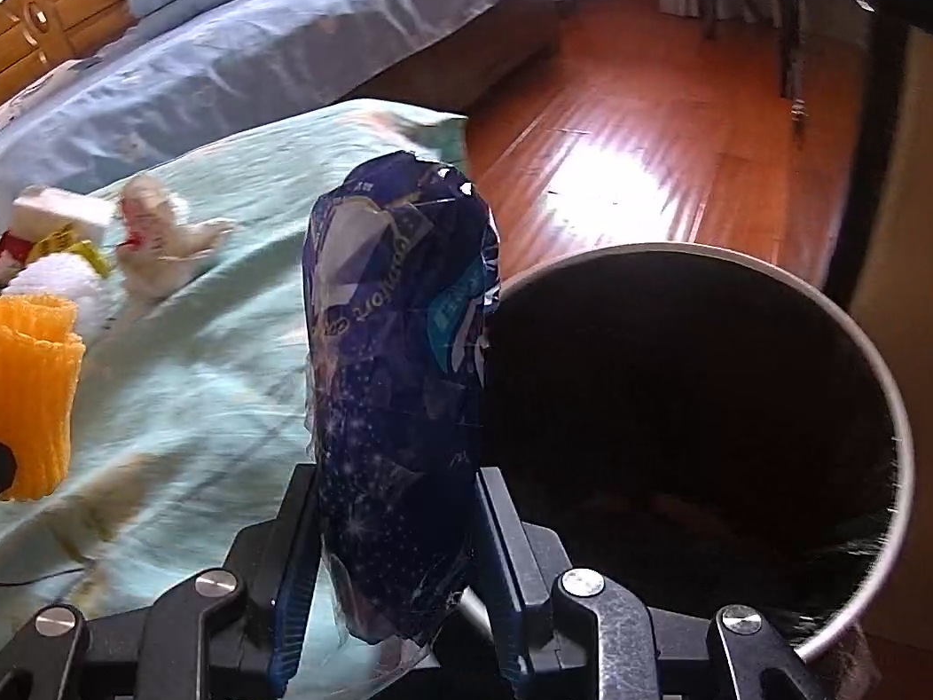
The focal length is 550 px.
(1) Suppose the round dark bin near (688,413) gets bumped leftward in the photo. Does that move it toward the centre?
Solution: yes
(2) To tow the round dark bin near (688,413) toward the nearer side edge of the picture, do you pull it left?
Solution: no
